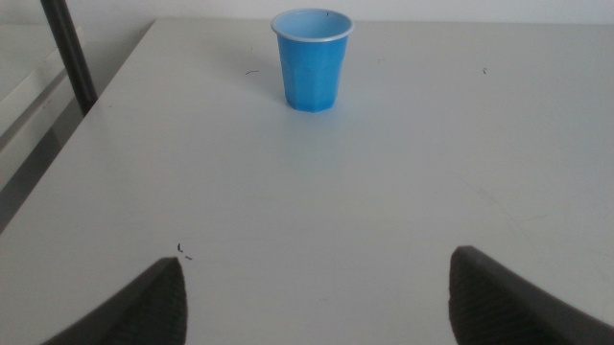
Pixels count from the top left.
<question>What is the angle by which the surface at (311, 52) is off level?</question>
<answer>73°</answer>
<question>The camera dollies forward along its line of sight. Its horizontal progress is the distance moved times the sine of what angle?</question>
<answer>52°</answer>
